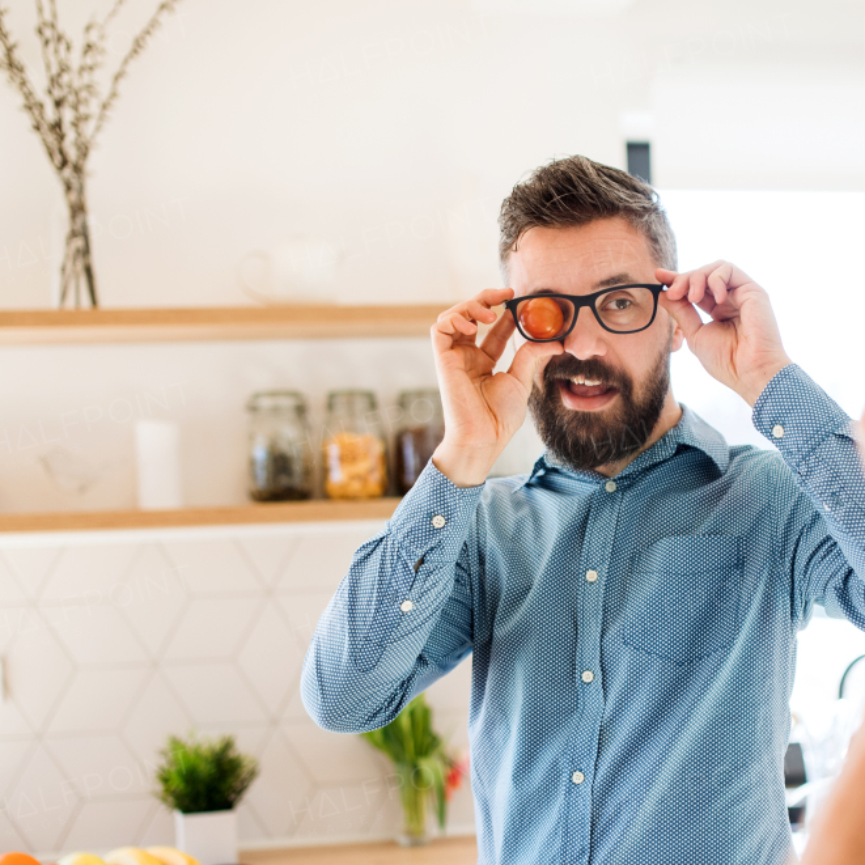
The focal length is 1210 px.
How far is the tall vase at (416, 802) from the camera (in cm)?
260.0
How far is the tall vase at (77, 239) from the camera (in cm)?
246.9
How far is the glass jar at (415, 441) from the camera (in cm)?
258.0
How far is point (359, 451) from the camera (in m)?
2.521
